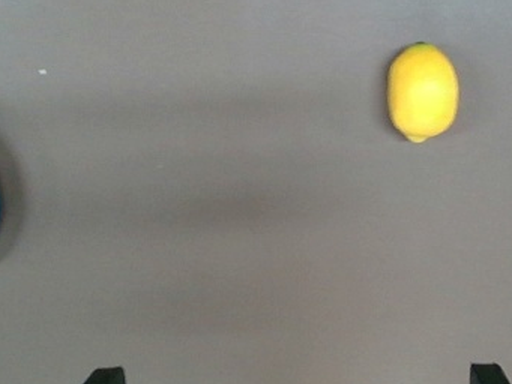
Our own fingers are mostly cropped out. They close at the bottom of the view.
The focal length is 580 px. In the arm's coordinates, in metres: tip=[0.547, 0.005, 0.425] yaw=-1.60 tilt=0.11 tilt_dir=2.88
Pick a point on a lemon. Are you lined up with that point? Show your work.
Lemon: pixel (421, 78)
Where the gripper would land: (332, 131)
Error right in the picture ~ 0.080 m
Error up in the picture ~ 0.055 m
Picture right, in the arm's axes = (cos(yaw), sin(yaw)) = (cos(-1.60), sin(-1.60)) = (-0.029, -1.000)
Picture up, in the arm's axes = (-sin(yaw), cos(yaw)) = (1.000, -0.029)
Move = error right * picture right + error up * picture up = 0.080 * (-0.029, -1.000) + 0.055 * (1.000, -0.029) = (0.053, -0.082) m
Target = tip + move = (0.547, 0.005) + (0.053, -0.082) = (0.600, -0.077) m
Length of the move = sqrt(0.053**2 + (-0.082)**2) = 0.098 m
Lined up (within 0.02 m)? 0.098 >= 0.02, so no
